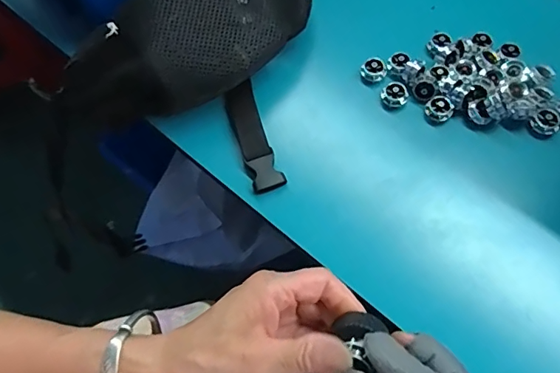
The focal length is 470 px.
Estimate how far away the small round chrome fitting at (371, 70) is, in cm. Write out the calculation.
Edges: (359, 70), (387, 70)
Physical size ≈ 2.8 cm
Apparent size = 387 − 359 = 28 px
Depth = focal length × physical size / apparent size = 470 × 2.8 / 28 = 47.0 cm
